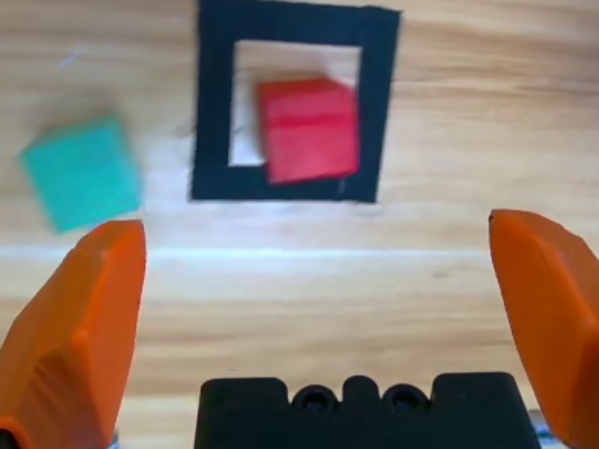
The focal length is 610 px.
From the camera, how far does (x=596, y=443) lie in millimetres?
101

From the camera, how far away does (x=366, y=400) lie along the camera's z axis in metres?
0.081

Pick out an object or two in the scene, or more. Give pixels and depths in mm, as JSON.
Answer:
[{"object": "red cube", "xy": [310, 131], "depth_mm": 270}, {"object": "black tape square", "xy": [215, 109], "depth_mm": 299}, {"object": "teal-green cube", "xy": [81, 172], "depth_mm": 256}]

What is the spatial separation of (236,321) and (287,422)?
0.881 ft

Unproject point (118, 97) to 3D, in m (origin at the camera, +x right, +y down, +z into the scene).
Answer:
(-0.087, -0.062, 0.287)

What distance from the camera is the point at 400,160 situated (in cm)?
32.8

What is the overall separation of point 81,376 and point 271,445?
0.037m

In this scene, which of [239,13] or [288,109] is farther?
[239,13]

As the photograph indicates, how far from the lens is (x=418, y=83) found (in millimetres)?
316

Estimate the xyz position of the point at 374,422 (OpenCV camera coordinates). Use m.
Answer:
(0.009, 0.025, 0.076)

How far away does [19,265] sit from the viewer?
1.002ft

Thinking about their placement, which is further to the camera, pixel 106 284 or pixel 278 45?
pixel 278 45

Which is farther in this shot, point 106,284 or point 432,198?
point 432,198

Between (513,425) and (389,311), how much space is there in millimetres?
286

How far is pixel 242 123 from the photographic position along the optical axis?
304 millimetres

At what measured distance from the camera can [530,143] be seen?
1.117ft

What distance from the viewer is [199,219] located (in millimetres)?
317

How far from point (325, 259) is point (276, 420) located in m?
0.263
